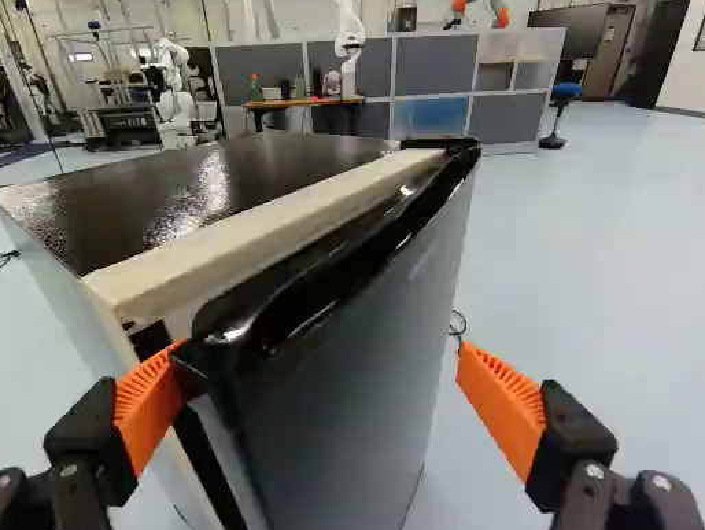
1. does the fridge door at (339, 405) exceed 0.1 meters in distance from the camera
yep
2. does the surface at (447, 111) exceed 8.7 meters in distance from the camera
nope
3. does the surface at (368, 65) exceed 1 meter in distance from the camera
yep
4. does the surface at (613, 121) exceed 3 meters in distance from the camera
yep
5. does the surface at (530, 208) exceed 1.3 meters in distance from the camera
yep
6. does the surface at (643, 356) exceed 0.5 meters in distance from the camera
yep
